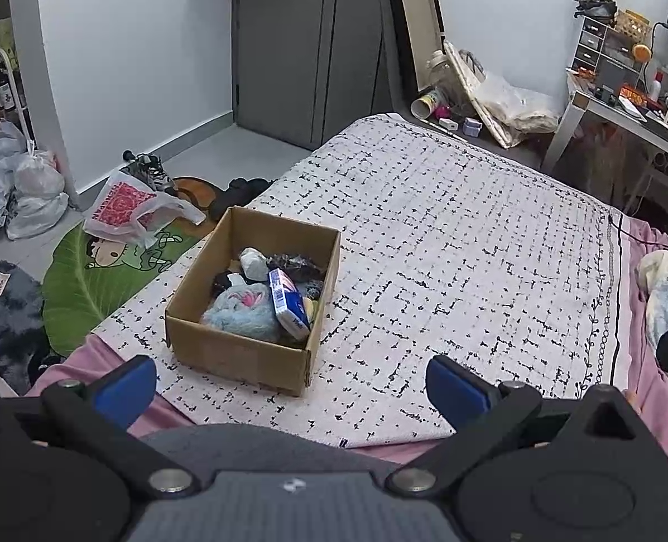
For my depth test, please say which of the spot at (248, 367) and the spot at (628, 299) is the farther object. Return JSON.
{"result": "spot at (628, 299)"}
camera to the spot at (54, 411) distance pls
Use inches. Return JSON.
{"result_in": 2.8}
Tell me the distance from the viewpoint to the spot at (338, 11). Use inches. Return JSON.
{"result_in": 53.0}
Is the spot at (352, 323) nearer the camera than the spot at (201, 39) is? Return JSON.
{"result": true}
